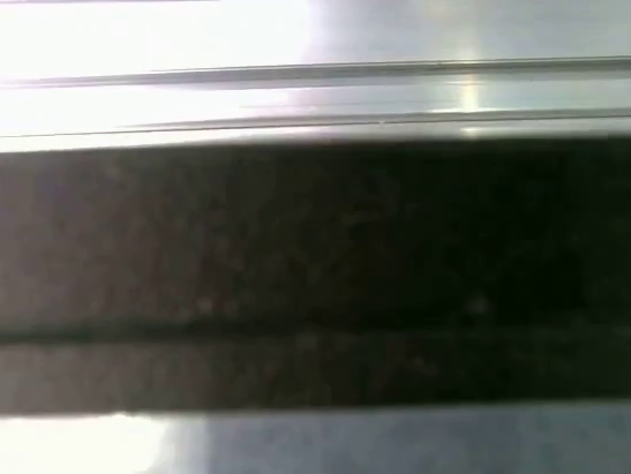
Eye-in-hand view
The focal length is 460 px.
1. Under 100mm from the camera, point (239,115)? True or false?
False.
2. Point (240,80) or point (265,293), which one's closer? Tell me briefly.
Closer: point (265,293)
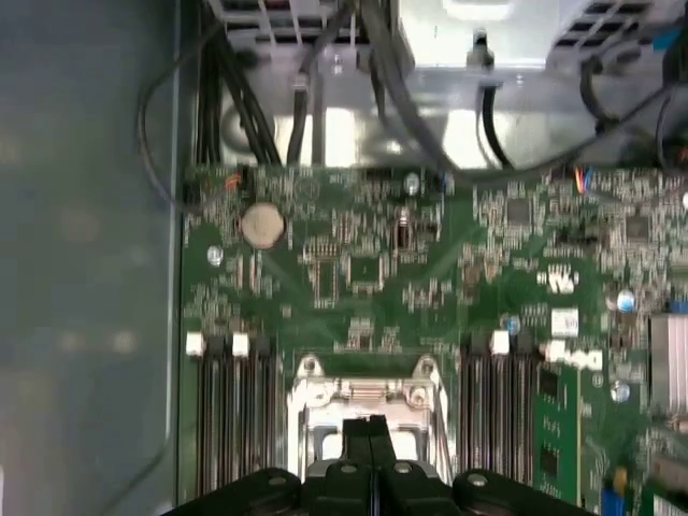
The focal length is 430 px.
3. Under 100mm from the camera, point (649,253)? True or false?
False.
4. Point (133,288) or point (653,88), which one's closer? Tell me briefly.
Closer: point (133,288)
